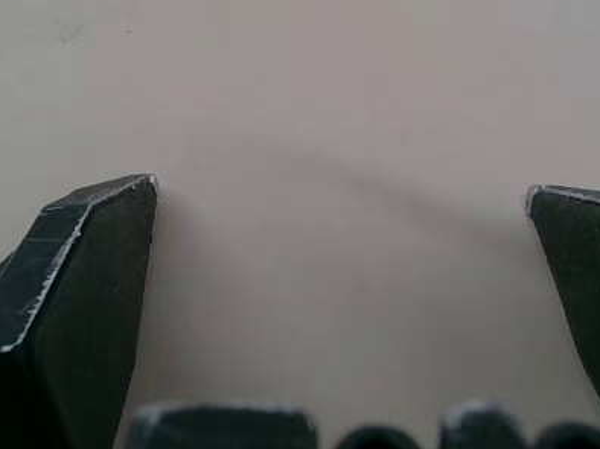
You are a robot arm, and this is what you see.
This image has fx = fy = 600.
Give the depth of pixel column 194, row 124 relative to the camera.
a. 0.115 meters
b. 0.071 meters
a
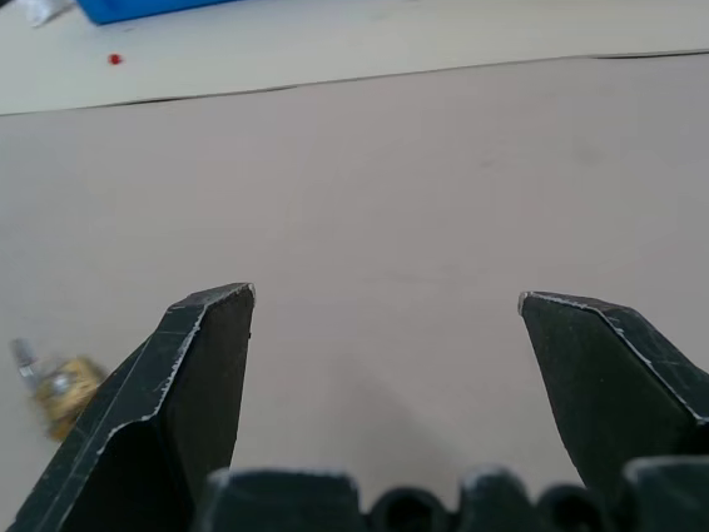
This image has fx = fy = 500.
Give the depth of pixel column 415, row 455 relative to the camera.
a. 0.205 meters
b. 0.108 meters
b
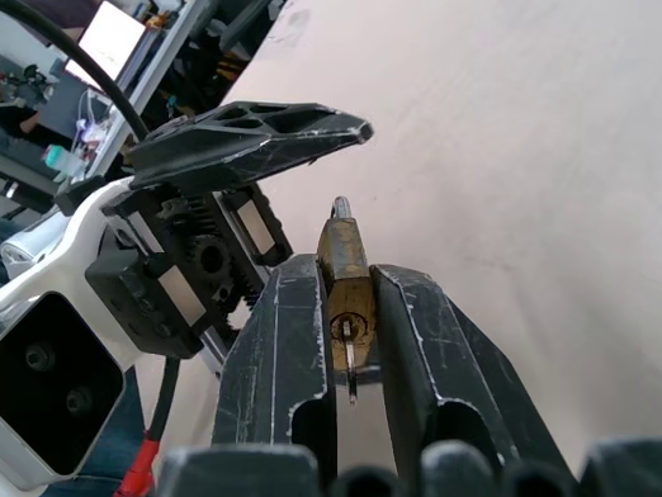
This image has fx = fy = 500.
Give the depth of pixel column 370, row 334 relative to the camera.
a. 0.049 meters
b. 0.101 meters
b
